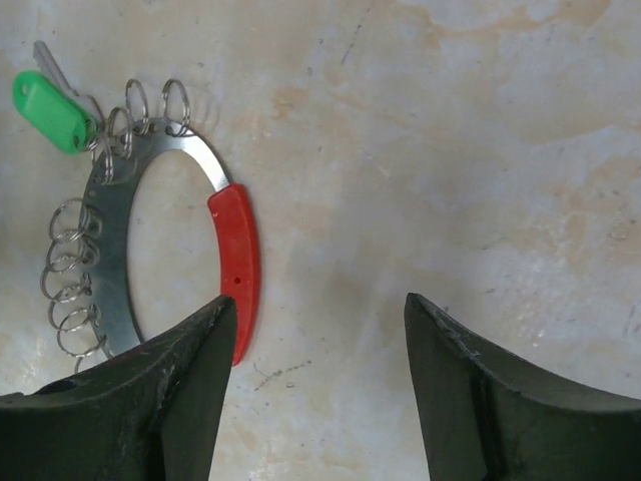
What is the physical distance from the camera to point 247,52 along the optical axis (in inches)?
6.99

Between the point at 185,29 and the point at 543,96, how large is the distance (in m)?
0.145

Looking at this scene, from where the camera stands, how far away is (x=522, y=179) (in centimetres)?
15.7

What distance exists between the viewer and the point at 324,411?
194mm

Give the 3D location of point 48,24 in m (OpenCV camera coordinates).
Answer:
(-0.125, -0.099, 0.201)

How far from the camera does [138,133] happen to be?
0.197m

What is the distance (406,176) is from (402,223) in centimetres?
1.9

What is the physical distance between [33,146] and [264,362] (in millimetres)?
154

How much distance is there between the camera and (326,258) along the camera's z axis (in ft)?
0.598

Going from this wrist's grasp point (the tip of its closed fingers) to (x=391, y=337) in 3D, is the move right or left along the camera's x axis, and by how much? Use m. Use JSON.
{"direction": "right", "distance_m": 0.029}

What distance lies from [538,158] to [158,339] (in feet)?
0.454

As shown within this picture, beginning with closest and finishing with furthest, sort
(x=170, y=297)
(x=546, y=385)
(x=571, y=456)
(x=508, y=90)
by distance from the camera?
(x=571, y=456), (x=546, y=385), (x=508, y=90), (x=170, y=297)

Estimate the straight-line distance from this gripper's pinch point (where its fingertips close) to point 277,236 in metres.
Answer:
0.048

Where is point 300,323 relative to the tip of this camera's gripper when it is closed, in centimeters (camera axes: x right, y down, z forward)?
(-0.9, 1.5, 4.1)

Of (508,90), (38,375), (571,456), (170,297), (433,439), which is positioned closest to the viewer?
(571,456)

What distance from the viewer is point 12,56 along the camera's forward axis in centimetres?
20.9

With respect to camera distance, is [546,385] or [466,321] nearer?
[546,385]

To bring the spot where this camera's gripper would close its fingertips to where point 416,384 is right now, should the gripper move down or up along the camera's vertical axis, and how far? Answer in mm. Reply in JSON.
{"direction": "down", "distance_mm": 22}

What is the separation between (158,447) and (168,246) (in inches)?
5.29

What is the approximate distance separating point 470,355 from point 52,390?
0.079 m

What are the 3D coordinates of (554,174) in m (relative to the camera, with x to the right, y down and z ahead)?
(0.085, -0.024, 0.154)

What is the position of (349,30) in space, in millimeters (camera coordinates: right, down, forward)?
(11, -80, 165)

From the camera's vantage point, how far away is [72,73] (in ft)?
0.662

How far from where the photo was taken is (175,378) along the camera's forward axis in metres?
0.088

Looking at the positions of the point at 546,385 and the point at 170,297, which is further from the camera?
the point at 170,297

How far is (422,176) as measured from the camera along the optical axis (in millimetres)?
166

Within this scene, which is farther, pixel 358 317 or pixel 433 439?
pixel 358 317
